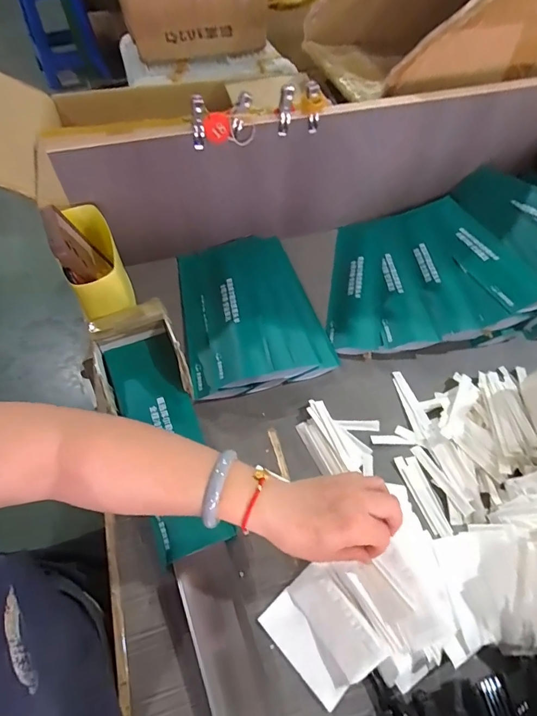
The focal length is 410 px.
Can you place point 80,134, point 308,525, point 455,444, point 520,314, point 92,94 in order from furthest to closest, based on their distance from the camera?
point 92,94 > point 80,134 > point 520,314 > point 455,444 > point 308,525

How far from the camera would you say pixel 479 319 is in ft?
1.822

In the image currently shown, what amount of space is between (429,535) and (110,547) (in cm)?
33.6

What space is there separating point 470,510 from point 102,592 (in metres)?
0.412

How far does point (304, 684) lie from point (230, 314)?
16.74 inches

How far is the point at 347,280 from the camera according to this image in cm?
63.6

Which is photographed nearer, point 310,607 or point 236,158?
point 310,607

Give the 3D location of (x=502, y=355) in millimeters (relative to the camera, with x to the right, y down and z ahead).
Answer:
(343, -4, 599)

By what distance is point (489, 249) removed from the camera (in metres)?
0.628

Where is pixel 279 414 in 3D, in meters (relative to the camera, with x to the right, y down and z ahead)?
(0.014, 0.073, 0.523)

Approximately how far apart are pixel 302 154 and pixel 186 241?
27.5 cm

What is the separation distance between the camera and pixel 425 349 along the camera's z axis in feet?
1.881

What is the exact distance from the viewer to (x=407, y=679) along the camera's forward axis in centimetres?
37.1

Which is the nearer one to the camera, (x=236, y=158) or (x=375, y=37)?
(x=236, y=158)

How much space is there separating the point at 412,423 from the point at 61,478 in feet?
1.313

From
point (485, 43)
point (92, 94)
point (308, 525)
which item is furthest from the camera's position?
point (92, 94)

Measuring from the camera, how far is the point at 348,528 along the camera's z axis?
0.335 metres

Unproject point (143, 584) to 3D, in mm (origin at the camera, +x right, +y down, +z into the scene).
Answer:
(-129, 234, 420)

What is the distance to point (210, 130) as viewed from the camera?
1.677 feet

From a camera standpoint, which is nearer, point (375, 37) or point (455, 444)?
point (455, 444)

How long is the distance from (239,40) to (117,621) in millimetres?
1211

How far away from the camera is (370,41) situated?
0.915 meters

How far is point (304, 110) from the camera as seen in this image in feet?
1.811
